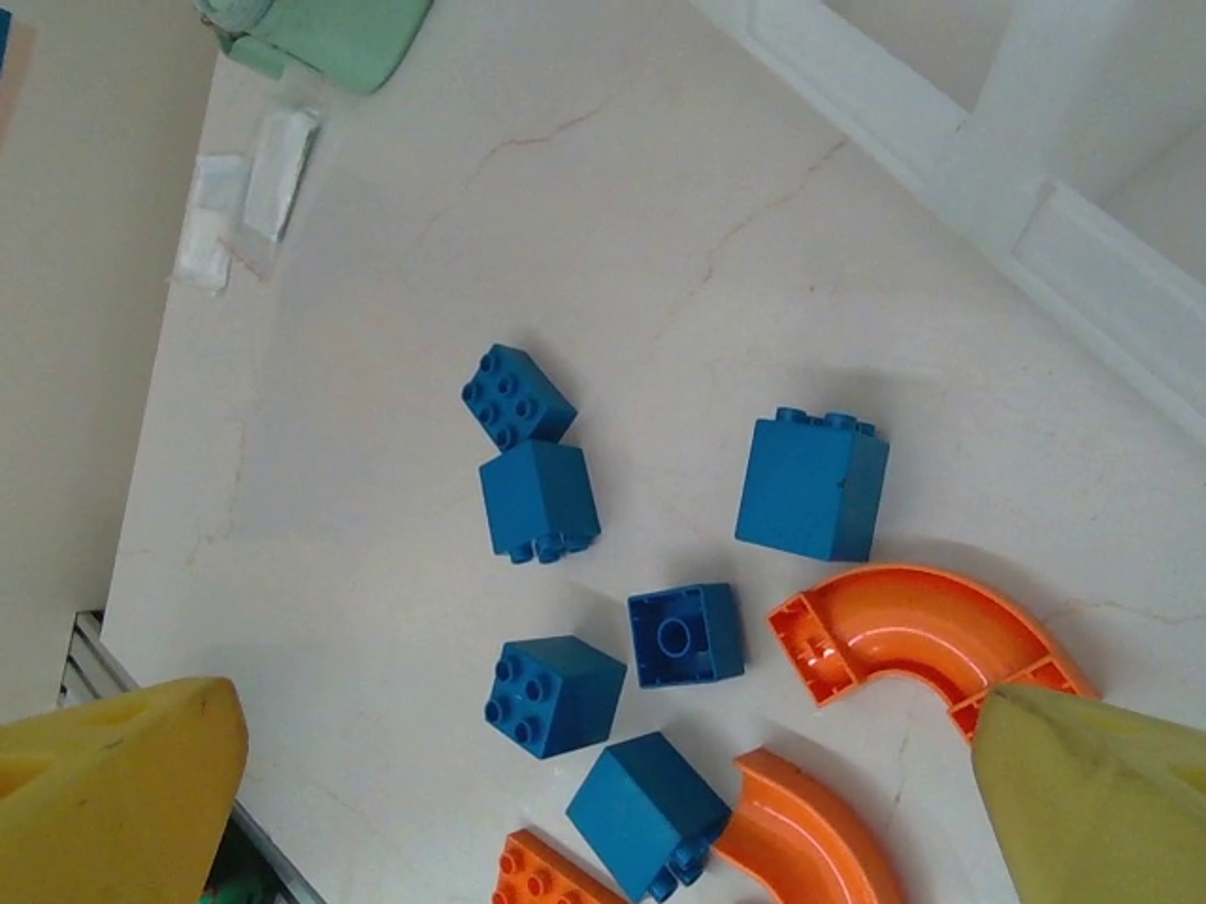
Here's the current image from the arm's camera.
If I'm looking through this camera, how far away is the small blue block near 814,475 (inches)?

8.5 in

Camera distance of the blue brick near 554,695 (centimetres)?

26.0 cm

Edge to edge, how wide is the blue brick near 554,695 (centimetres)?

4.8 cm

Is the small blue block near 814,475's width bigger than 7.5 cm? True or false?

false

